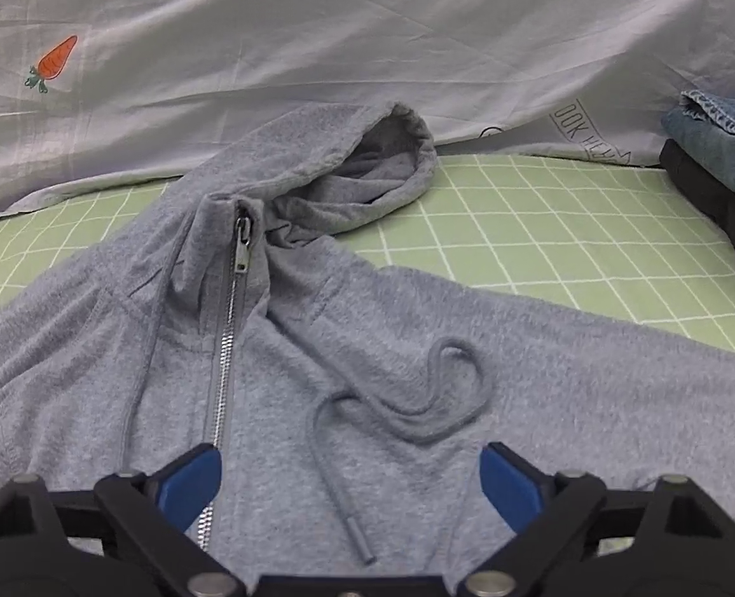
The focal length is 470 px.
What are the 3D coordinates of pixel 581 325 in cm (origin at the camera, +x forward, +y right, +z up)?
(26.4, 12.9, -1.4)

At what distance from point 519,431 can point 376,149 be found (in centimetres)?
29.0

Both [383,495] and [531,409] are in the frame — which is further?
[531,409]

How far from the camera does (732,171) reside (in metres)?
0.312

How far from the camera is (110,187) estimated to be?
42.8 centimetres

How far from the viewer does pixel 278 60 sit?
40.3cm

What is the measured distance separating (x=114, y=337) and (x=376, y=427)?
0.485 feet

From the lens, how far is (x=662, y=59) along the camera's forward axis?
0.386 metres

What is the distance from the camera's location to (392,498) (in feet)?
0.587

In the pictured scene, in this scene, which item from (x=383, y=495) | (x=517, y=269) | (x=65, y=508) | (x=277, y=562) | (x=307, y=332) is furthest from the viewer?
(x=517, y=269)

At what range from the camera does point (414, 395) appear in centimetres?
21.2

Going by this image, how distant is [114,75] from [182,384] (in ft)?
1.128

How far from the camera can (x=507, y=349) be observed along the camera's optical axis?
0.237m

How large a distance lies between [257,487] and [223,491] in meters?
0.015

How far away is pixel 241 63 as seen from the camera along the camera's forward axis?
39.9 cm

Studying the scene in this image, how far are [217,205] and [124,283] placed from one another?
0.266 feet

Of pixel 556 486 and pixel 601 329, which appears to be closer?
pixel 556 486

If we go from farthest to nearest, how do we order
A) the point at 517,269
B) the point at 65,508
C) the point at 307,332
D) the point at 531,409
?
the point at 517,269 > the point at 307,332 > the point at 531,409 > the point at 65,508

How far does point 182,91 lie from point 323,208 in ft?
0.707

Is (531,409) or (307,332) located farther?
(307,332)

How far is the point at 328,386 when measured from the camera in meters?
0.215

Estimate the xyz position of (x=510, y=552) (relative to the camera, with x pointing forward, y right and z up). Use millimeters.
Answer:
(60, 21, -37)

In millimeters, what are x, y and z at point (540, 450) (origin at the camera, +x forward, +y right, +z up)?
(192, 77, -66)
